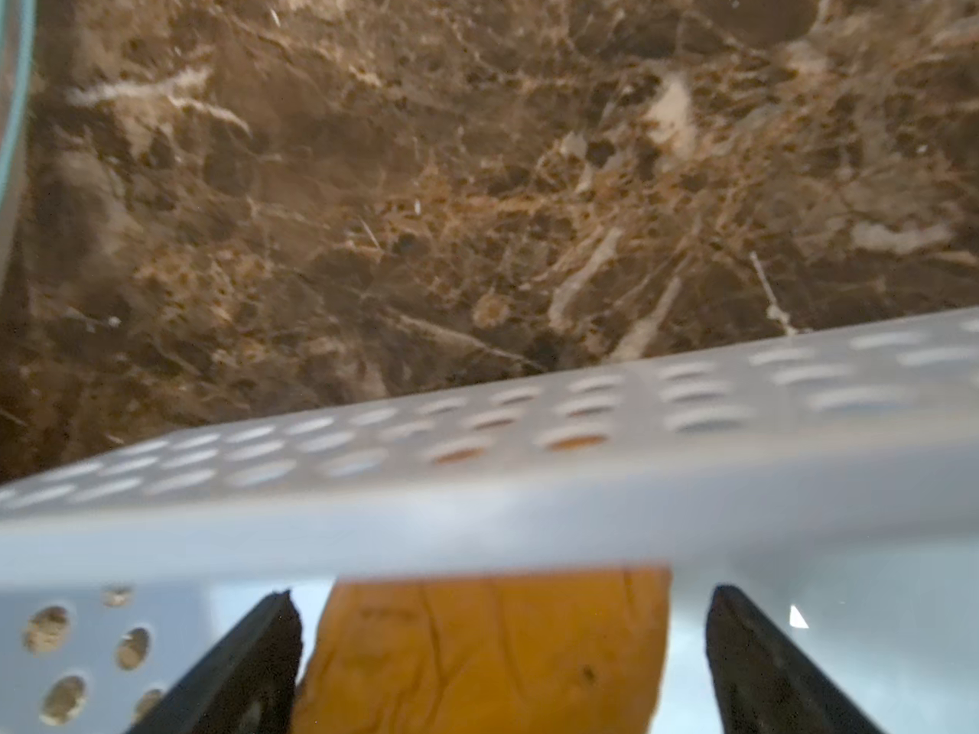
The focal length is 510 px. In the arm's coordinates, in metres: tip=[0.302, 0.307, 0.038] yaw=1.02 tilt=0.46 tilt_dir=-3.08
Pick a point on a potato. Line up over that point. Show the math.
Potato: at (477, 680)
Going straight down, the gripper lands at: (505, 618)
Offset right in the picture: about 0.005 m (measured parallel to the ground, though from here the point appears left of the landing spot)
Offset up in the picture: about 0.010 m (measured parallel to the ground, though from here the point appears below the landing spot)
Picture right, in the arm's axes = (cos(yaw), sin(yaw)) = (cos(1.02), sin(1.02)) = (0.523, 0.852)
Picture up, in the arm's axes = (-sin(yaw), cos(yaw)) = (-0.852, 0.523)
Move = offset right * picture right + offset up * picture up = 0.005 * (0.523, 0.852) + 0.010 * (-0.852, 0.523) = (-0.006, 0.009) m
New position = tip + move = (0.302, 0.307) + (-0.006, 0.009) = (0.296, 0.316) m
Distance to move = sqrt((-0.006)^2 + 0.009^2) = 0.011 m
Lined up already (within 0.02 m)? 0.011 < 0.02, so yes
